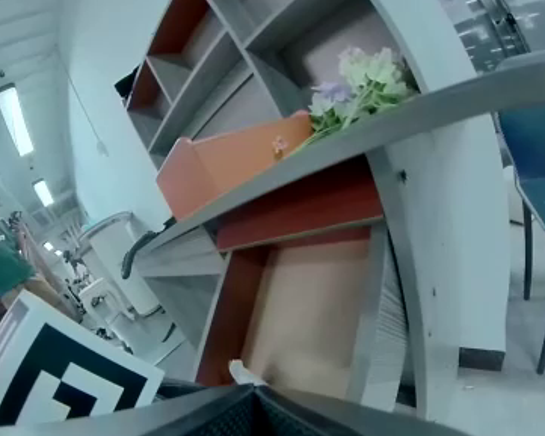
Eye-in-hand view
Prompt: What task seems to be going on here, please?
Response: The gripper seems to be opening or closing a drawer, or getting ready to use it.

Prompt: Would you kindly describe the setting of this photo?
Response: It is a large indoor room with bright ceiling lights, with a desk and shelving unit in front of the camera.

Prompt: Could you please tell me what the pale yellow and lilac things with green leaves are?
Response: A bunch of flowers

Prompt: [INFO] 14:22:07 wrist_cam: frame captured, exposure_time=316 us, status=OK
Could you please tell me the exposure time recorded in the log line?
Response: The recorded exposure time is 316 us.

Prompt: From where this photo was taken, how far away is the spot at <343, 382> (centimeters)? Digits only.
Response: 15.2

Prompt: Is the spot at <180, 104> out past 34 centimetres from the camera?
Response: Yes

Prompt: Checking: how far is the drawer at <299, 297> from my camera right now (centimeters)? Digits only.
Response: 23.5

